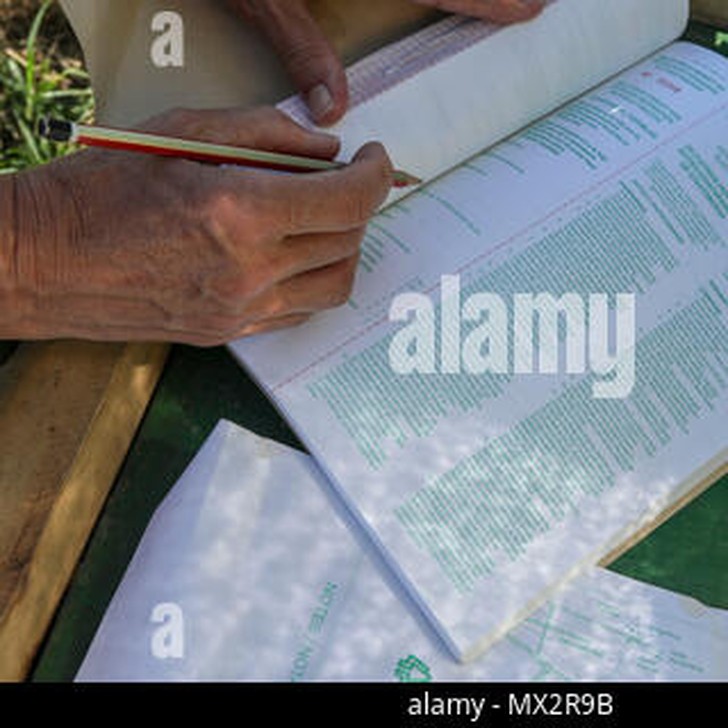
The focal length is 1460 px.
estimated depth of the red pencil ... 624 millimeters
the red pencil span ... 160 millimeters
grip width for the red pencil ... 8 millimeters
